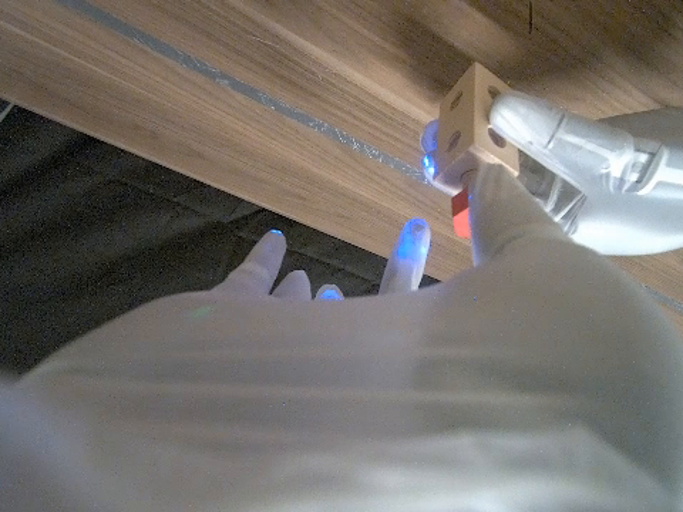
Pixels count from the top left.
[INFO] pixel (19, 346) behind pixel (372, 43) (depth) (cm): 18
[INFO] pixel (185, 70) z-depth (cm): 36
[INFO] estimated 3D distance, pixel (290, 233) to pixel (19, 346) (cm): 40
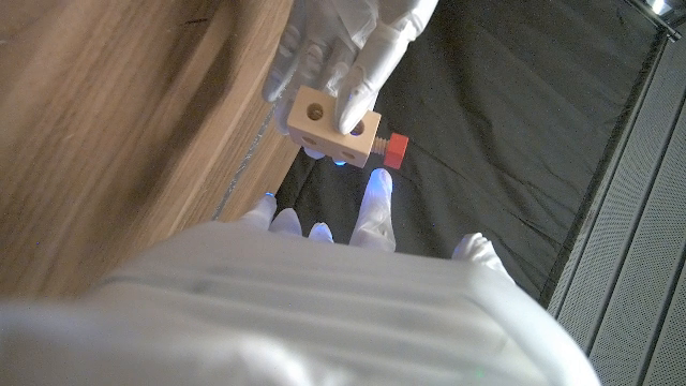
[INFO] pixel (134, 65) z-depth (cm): 16
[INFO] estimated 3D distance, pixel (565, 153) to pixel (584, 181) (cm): 10
